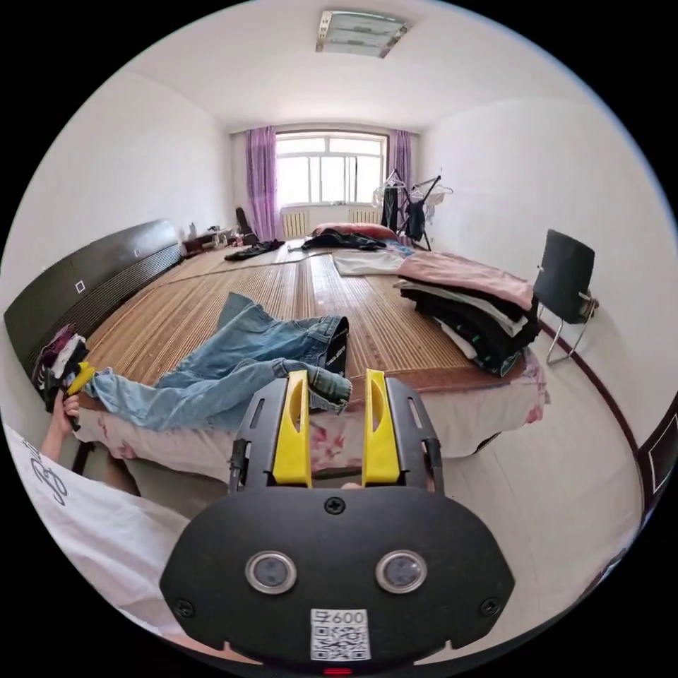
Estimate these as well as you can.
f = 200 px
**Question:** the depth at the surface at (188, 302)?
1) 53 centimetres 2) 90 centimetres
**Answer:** 2

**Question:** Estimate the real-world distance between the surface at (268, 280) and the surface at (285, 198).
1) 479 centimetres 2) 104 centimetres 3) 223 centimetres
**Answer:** 1

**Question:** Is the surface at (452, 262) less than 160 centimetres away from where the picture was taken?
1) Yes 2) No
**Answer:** 1

